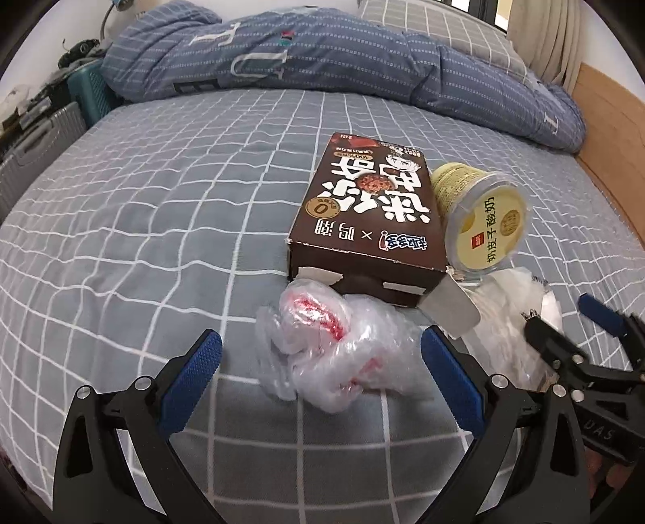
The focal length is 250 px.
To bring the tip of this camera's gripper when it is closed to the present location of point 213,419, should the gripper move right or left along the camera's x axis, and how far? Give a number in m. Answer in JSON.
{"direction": "left", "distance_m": 0.058}

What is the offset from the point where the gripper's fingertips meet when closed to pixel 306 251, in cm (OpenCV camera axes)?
(-0.7, -4.2, 0.3)

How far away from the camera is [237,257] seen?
17.3 centimetres

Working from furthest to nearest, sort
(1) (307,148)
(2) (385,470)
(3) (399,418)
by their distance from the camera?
(1) (307,148) > (3) (399,418) > (2) (385,470)

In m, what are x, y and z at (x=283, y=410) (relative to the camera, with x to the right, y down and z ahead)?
(-0.020, 0.080, 0.118)

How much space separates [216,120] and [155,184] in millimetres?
223

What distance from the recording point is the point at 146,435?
4.1 centimetres

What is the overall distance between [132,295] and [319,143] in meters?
0.285

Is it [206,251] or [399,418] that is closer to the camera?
[399,418]

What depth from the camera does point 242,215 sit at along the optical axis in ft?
0.656

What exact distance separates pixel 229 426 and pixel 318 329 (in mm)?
76

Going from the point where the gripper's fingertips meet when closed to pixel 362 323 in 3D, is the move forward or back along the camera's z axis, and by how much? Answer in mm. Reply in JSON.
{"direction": "back", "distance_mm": 27}

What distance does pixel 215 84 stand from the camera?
20.27 inches

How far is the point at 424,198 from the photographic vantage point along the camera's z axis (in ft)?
0.532

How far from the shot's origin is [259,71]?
0.480 meters

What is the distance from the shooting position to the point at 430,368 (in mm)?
97

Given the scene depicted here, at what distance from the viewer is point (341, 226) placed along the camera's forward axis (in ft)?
0.452

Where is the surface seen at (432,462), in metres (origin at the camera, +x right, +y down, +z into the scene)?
(0.065, 0.114, 0.098)

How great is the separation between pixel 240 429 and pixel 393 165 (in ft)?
0.702

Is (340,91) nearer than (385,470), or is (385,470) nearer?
(385,470)

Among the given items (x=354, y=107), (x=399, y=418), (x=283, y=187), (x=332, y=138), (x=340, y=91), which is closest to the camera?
(x=399, y=418)

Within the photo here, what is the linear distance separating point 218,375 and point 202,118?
1.539 feet

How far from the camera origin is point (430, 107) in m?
0.523

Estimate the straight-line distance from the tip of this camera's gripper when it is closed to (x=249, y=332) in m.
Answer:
0.044

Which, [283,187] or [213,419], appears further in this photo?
[283,187]

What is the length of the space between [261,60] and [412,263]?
2.096ft

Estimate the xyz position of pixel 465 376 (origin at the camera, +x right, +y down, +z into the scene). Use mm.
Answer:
(51, 39, 69)
